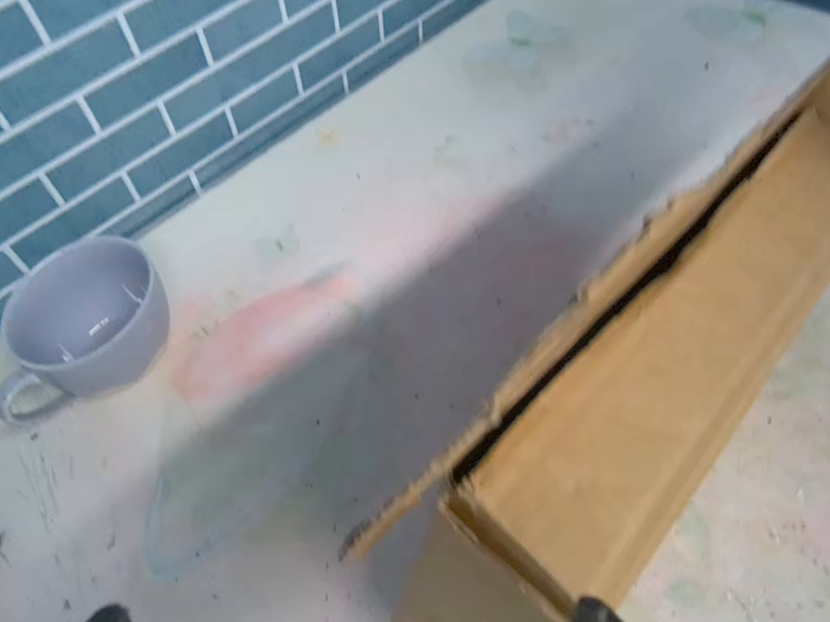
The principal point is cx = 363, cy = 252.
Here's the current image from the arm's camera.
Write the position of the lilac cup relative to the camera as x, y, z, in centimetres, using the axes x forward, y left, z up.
(46.8, 21.6, -1.1)

